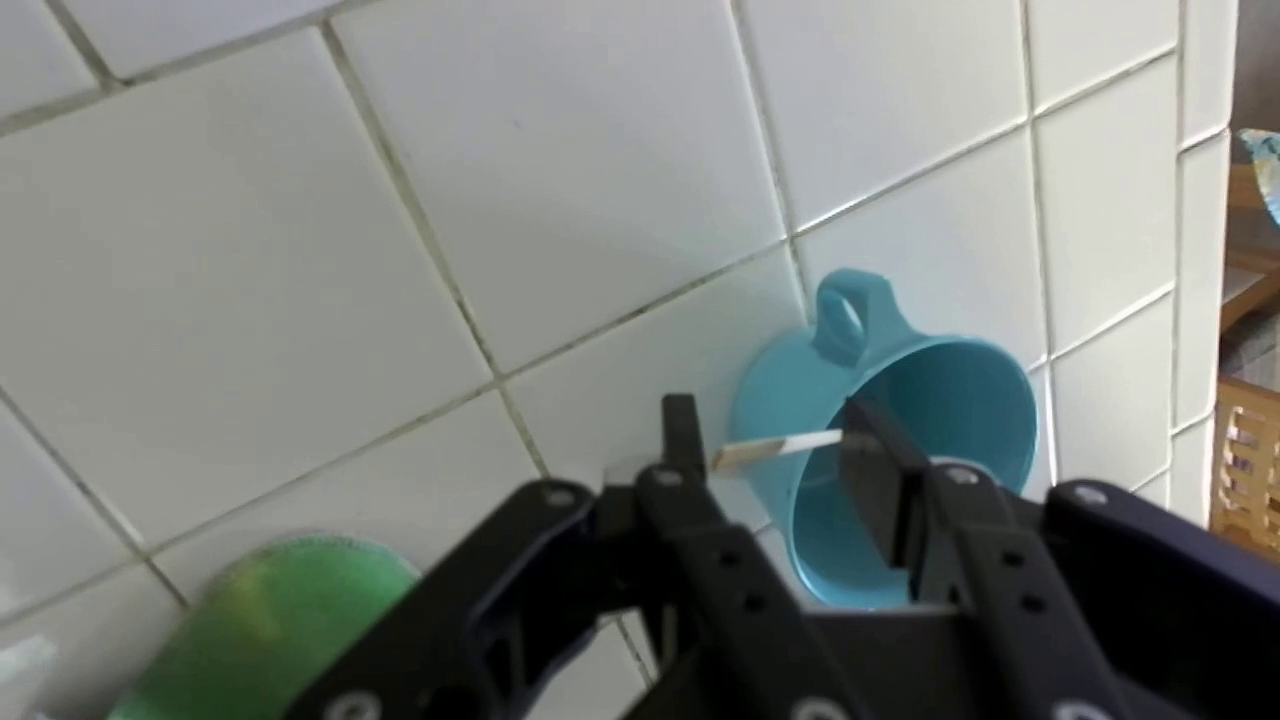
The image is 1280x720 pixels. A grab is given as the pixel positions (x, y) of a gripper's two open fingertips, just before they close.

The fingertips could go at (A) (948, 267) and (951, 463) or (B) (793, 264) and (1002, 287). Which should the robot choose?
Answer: A

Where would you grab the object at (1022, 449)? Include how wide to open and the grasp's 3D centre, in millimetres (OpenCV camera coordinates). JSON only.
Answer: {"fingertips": [[782, 314], [989, 328]], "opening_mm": 87, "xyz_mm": [82, -13, 240]}

